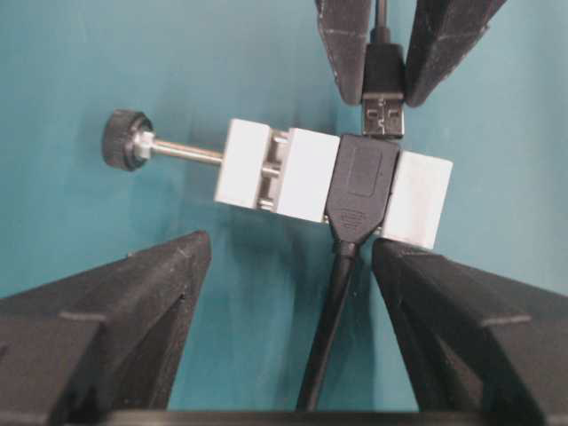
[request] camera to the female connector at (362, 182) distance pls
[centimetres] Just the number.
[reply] 16
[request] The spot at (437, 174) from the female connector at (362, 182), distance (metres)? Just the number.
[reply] 0.02
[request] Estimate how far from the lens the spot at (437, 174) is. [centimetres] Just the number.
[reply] 16
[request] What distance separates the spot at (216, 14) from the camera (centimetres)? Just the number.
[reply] 21
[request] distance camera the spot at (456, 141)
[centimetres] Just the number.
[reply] 19
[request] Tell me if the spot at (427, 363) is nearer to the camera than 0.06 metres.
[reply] no
